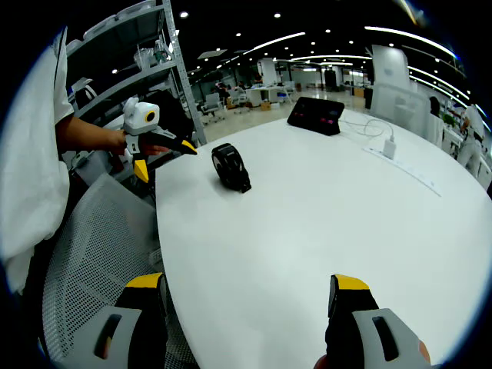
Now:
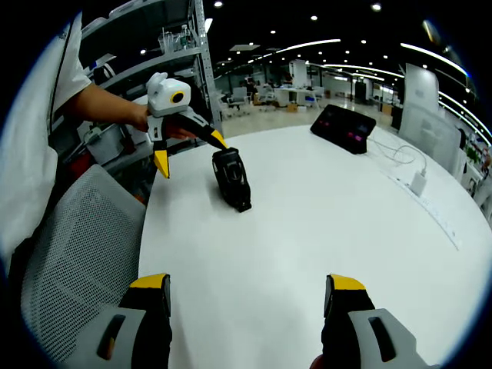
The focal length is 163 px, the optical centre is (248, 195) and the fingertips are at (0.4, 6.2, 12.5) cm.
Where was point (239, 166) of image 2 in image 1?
[237, 155]
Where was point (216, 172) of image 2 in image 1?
[216, 164]
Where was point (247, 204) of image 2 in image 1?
[248, 185]
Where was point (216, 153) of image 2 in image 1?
[214, 149]
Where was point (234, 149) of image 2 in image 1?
[228, 144]
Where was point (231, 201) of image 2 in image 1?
[232, 186]
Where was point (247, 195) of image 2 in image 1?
[247, 179]
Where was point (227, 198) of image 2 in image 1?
[229, 184]
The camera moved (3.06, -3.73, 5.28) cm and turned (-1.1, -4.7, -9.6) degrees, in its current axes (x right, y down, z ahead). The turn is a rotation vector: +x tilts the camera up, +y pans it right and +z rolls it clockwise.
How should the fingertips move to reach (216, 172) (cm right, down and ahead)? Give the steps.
Match in image 1: (216, 164)
Lens distortion: small
Without the rotation = (216, 164) rotated by (1.1, 4.7, 9.6) degrees = (235, 157)
Parallax in x = 235 - 216 = 19 px
Pixels from centre = 235 - 248 = -13 px
Depth = (focal length × move right - pixels from centre × move ahead) / parallax = (163 × 3.06 - (-13) × 5.28) / 19 = (498.78 - (-68.64)) / 19 = 567.42 / 19 = 29.9 cm
Right of the camera ≈ -6.0 cm
Down from the camera ≈ -4.3 cm
From the fingertips = (right, down, depth) - fingertips = (-6.0, -4.3, 29.9) - (0.4, 6.2, 12.5) = (-6.4, -10.5, 17.4) cm
If I closed now, would that point be between the fingertips? no
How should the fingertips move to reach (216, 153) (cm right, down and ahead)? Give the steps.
Match in image 1: (214, 149)
Lens distortion: small
Without the rotation = (214, 149) rotated by (1.1, 4.7, 9.6) degrees = (236, 142)
Parallax in x = 236 - 216 = 20 px
Pixels from centre = 236 - 248 = -12 px
Depth = (focal length × move right - pixels from centre × move ahead) / parallax = (163 × 3.06 - (-12) × 5.28) / 20 = (498.78 - (-63.36)) / 20 = 562.14 / 20 = 28.1 cm
Right of the camera ≈ -5.7 cm
Down from the camera ≈ -7.6 cm
From the fingertips = (right, down, depth) - fingertips = (-5.7, -7.6, 28.1) - (0.4, 6.2, 12.5) = (-6.1, -13.8, 15.6) cm
If I closed now, would that point be between the fingertips? no
